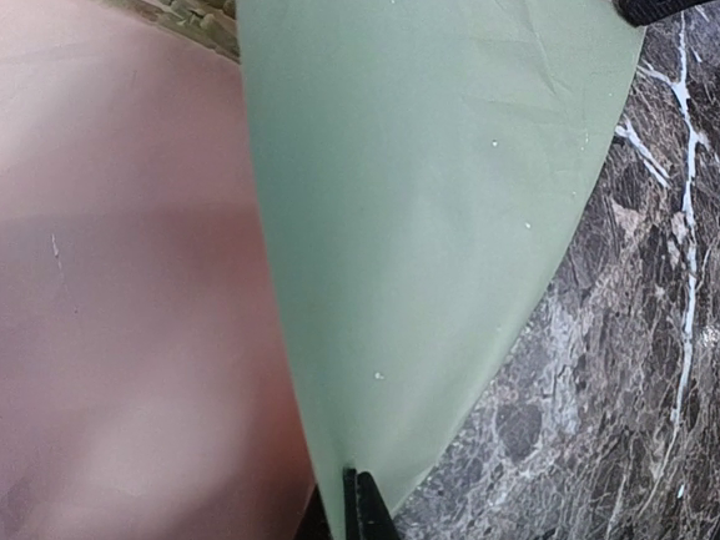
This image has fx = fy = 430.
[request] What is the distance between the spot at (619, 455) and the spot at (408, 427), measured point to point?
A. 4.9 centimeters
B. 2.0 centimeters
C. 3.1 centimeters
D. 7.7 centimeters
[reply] D. 7.7 centimeters
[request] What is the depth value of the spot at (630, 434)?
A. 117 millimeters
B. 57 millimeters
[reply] A. 117 millimeters
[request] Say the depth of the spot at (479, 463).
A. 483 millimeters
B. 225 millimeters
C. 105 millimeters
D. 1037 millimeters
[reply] C. 105 millimeters
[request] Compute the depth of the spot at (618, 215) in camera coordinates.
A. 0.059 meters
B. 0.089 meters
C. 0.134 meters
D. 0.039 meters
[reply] C. 0.134 meters
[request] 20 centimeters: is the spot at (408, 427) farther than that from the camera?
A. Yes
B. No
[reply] B. No
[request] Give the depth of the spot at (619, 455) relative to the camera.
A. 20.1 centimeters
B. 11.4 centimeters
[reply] B. 11.4 centimeters
